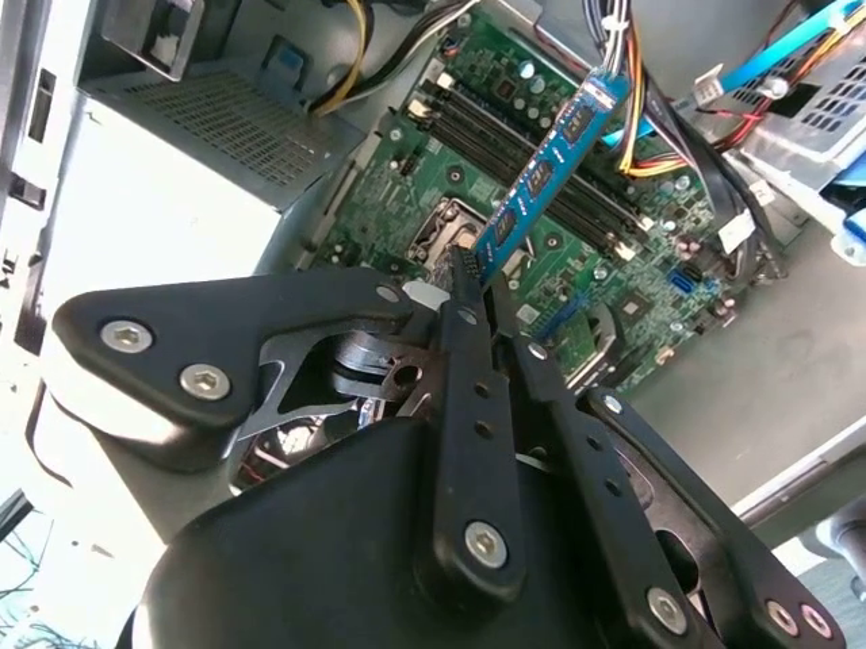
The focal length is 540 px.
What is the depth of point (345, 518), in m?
0.07
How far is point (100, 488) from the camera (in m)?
0.07
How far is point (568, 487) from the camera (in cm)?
8.8
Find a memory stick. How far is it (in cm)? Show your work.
Pixel: (582, 121)
Endpoints: (481, 273), (612, 76)
Span in the image = sqrt((612 - 481)^2 + (273 - 76)^2) = 237 px
Real span ≈ 6.3 cm
Depth = focal length * real span / span in the image = 540 * 6.3 / 237 = 14.4 cm
